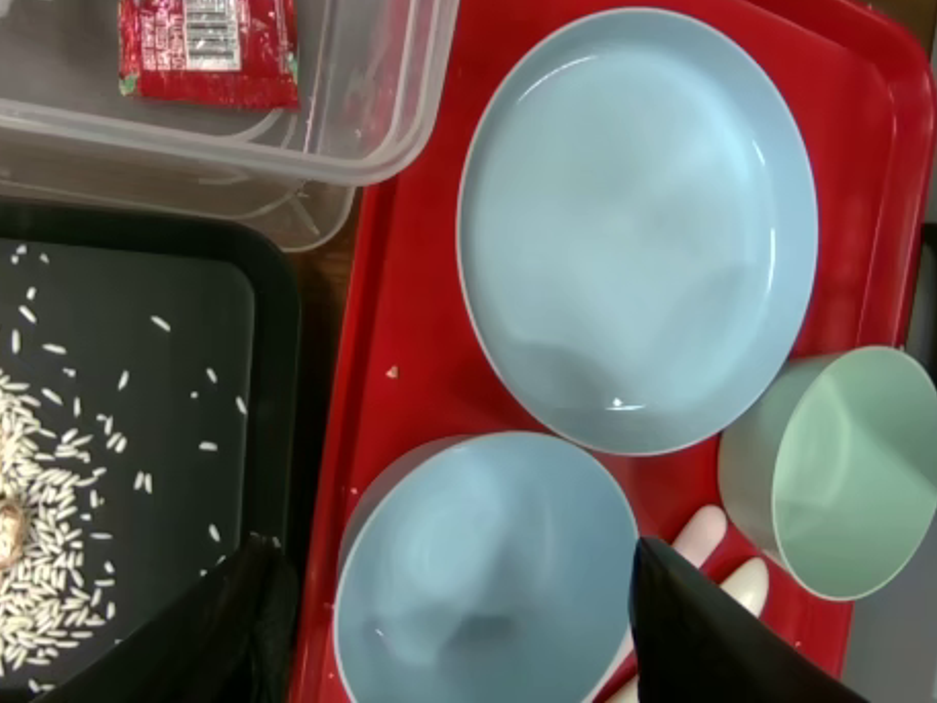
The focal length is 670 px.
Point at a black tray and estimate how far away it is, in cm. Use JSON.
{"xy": [144, 265], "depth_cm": 22.3}
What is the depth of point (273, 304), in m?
0.23
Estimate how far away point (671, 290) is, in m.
0.31
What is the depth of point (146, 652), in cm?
6.2
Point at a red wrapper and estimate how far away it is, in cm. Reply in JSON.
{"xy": [208, 33], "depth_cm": 21.3}
